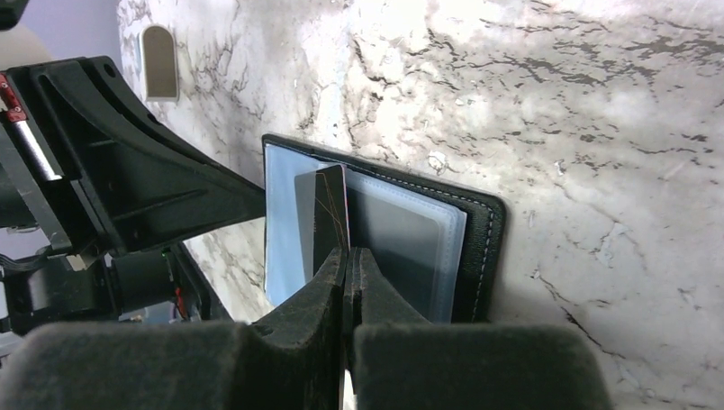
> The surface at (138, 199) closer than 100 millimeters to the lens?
No
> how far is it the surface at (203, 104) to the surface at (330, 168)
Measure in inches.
7.7 inches
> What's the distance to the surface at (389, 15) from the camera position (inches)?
5.6 inches
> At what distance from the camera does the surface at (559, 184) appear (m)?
0.103 meters
